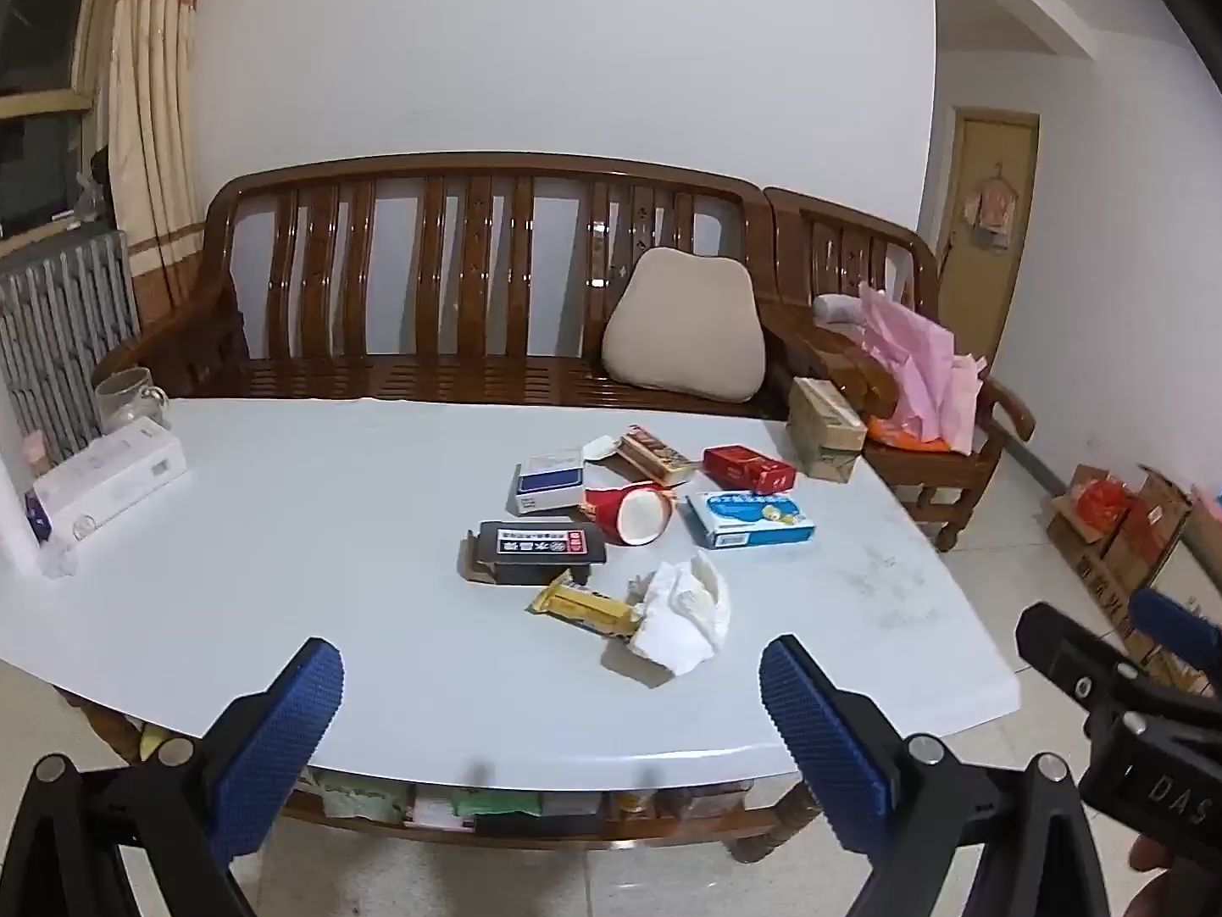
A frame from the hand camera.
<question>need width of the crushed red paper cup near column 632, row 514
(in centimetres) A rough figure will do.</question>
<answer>roughly 7cm</answer>
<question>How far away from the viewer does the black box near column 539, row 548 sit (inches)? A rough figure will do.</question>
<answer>About 15in.</answer>
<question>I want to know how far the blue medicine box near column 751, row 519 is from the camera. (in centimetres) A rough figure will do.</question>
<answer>The blue medicine box near column 751, row 519 sits about 44cm away.</answer>
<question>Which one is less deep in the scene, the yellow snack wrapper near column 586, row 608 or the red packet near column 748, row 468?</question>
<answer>Closer: the yellow snack wrapper</answer>
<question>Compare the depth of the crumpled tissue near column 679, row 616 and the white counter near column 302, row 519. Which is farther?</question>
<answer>My answer is the white counter.</answer>
